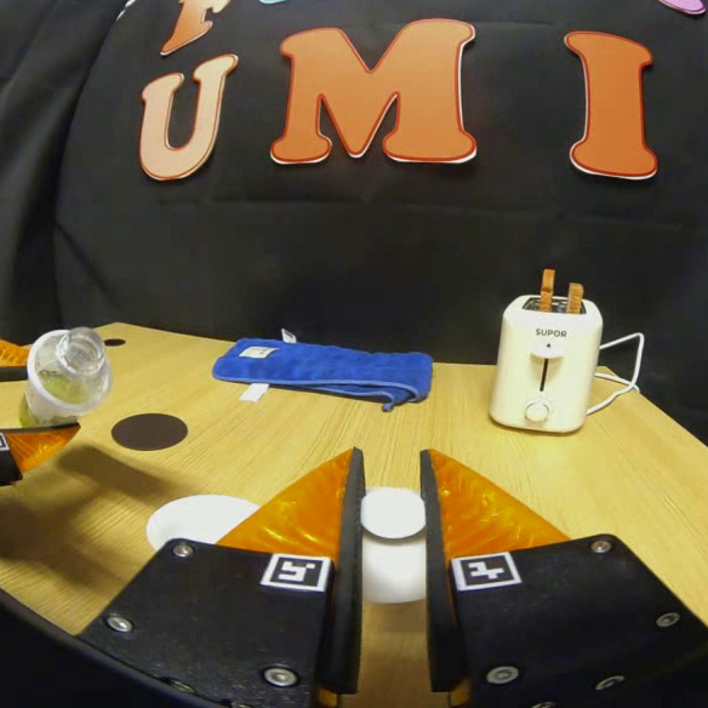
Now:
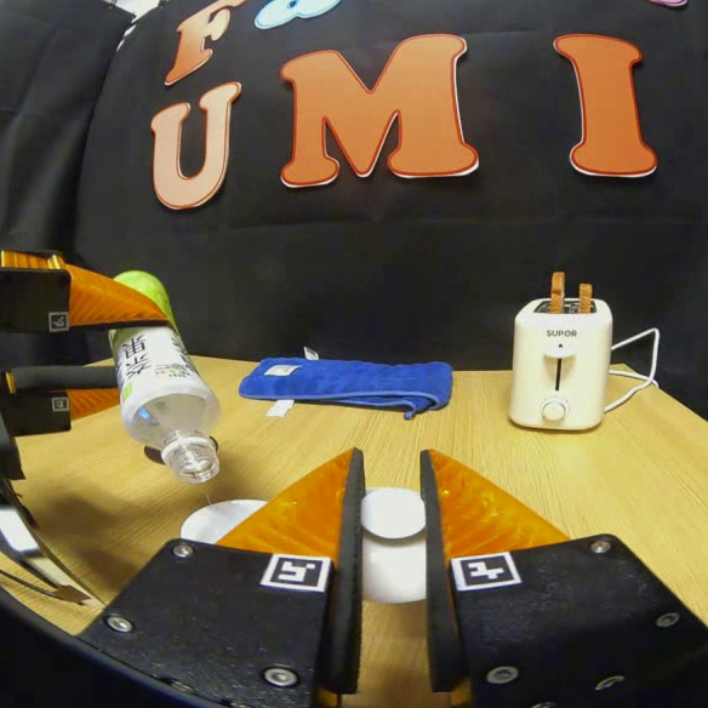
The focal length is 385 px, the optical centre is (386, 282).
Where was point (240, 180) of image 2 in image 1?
[228, 153]
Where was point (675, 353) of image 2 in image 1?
[656, 359]
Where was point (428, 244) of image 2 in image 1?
[416, 231]
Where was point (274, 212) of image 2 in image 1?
[260, 188]
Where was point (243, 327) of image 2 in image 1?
[219, 305]
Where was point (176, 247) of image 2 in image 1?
[157, 219]
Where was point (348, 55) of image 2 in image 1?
[352, 34]
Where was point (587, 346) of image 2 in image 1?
[575, 347]
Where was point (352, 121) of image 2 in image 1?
[349, 101]
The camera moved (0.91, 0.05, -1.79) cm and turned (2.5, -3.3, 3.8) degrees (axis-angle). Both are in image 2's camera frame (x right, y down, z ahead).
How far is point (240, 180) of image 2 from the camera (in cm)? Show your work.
Match in image 1: (228, 153)
Lens distortion: too large to triangulate
Depth by eye ≈ 70.3 cm
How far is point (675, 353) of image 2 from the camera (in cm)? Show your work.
Match in image 1: (656, 359)
Lens distortion: too large to triangulate
Depth by eye ≈ 48.2 cm
